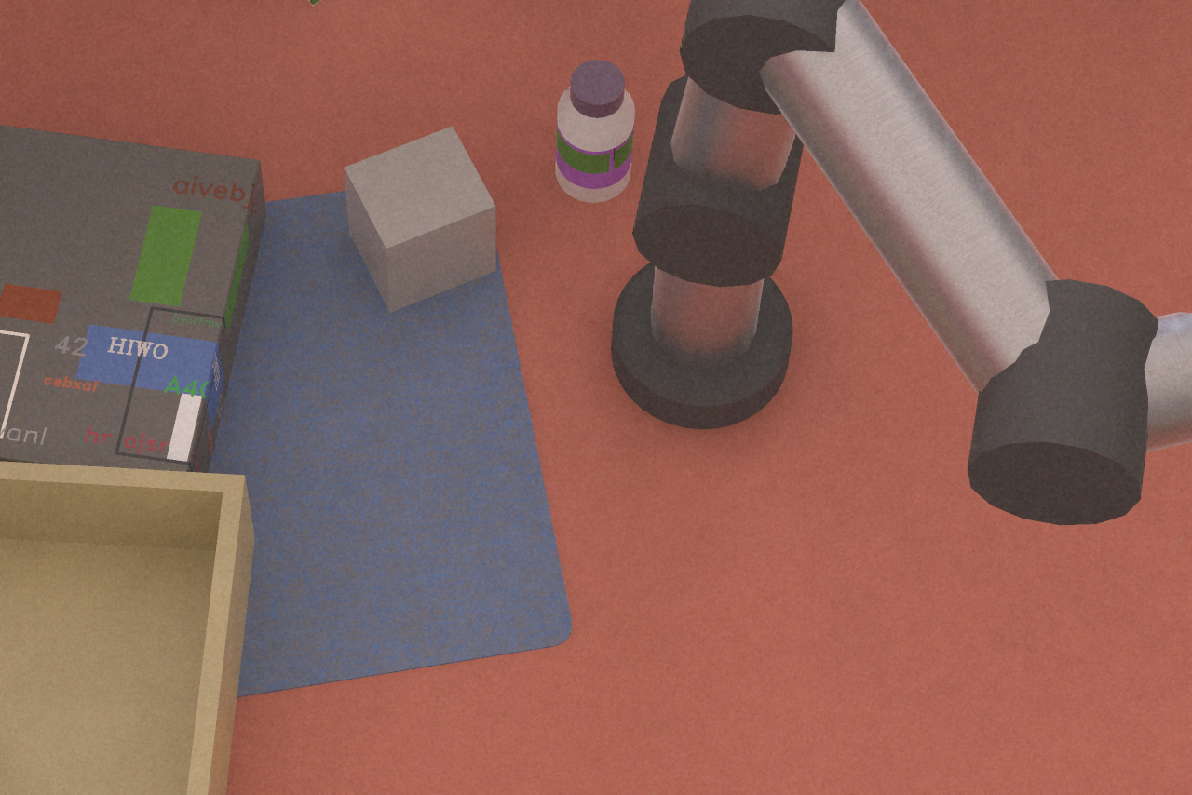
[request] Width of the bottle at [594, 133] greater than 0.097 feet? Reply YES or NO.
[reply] YES
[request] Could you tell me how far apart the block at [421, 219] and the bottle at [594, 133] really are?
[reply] 0.4 feet
